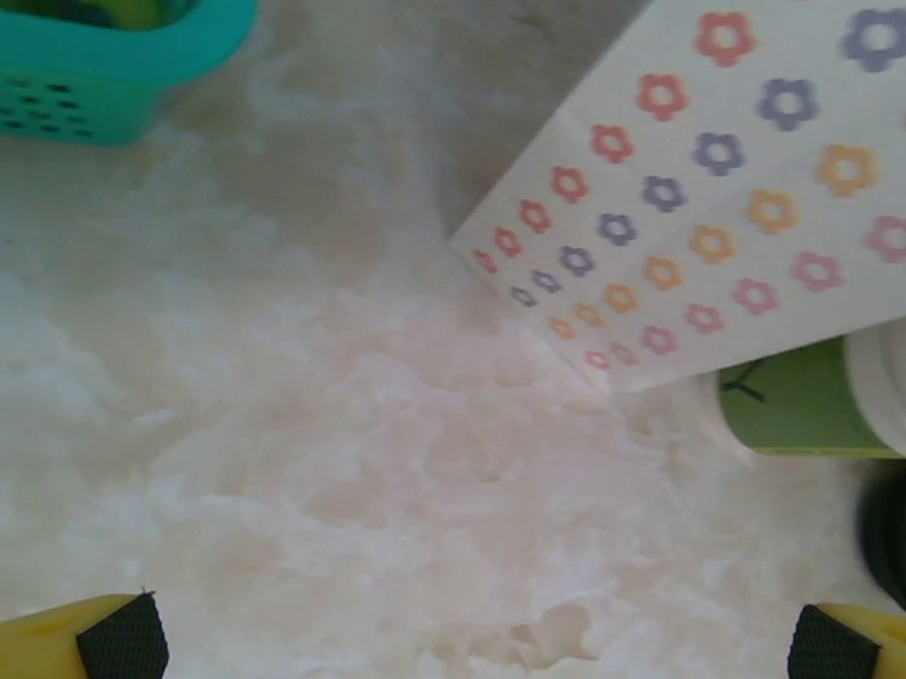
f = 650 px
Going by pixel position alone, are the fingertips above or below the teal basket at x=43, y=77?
below

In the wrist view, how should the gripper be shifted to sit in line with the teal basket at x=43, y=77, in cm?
left by 10.7, then up by 7.4

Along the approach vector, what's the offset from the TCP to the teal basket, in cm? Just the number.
10.5

